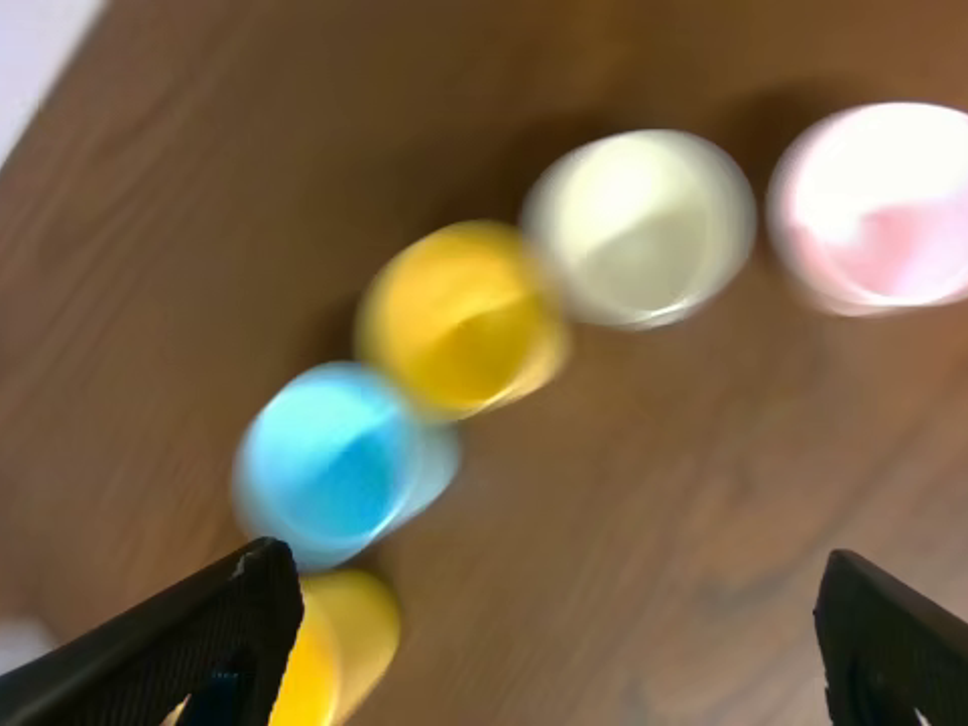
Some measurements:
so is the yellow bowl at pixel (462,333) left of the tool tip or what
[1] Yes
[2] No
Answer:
1
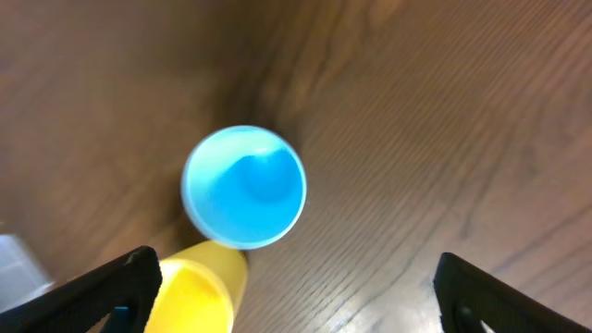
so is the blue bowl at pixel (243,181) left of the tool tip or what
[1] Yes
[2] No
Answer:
1
